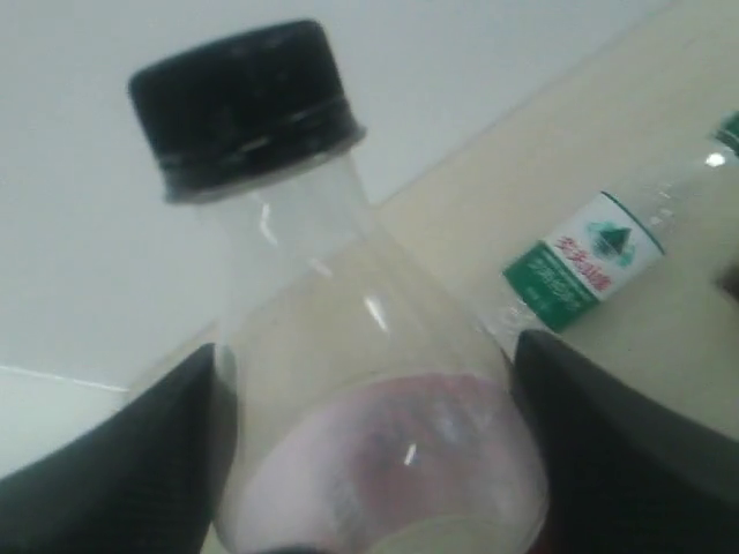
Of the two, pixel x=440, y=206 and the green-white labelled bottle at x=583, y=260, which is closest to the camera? the green-white labelled bottle at x=583, y=260
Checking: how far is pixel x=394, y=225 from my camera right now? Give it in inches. 22.8 inches
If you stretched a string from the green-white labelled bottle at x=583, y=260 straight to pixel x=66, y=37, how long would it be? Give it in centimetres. 36.0 centimetres
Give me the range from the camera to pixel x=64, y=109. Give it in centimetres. 39.3 centimetres
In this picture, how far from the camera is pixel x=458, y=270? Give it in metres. 0.512 metres
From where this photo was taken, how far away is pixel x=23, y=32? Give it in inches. 13.4 inches
